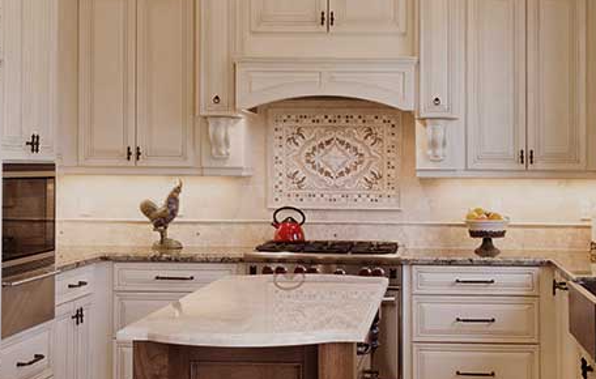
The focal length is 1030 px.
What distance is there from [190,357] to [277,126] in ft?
11.1

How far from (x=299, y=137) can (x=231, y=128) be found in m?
0.54

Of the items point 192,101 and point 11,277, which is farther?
point 192,101

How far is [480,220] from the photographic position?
19.6 feet

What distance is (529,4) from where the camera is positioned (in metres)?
6.04

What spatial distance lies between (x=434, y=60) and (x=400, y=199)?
939 mm

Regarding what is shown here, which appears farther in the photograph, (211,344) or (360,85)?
(360,85)

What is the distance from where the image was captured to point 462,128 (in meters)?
6.02

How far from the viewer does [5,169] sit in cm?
435

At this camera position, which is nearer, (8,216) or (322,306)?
(322,306)

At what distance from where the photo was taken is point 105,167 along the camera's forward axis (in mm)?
6059

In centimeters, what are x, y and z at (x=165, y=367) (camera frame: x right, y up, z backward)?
(-40, -54, -306)

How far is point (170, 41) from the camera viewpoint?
6.07 m

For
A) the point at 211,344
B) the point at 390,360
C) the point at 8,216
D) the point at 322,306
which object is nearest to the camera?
the point at 211,344

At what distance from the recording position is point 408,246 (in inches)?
251

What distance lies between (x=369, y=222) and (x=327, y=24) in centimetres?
127

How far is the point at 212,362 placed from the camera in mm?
3148

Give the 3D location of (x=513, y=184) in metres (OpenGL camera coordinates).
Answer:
(1.30, 0.03, -6.33)

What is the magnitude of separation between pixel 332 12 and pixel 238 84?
0.68 m

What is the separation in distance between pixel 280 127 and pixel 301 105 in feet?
0.62

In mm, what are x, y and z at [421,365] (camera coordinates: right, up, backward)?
(682, -975, -5739)

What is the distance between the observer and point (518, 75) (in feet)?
19.8

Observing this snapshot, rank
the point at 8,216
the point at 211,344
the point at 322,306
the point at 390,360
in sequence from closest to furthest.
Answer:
the point at 211,344 < the point at 322,306 < the point at 8,216 < the point at 390,360
